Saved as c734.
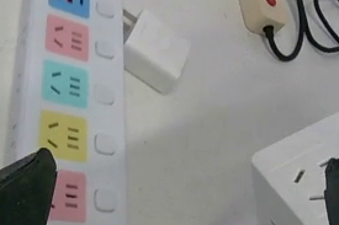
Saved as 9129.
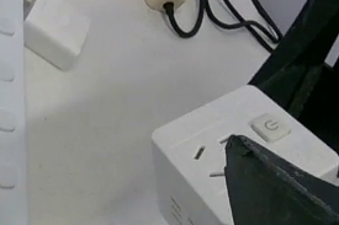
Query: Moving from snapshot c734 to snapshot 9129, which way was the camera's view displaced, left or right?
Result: right
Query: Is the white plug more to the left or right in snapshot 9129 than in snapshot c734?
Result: left
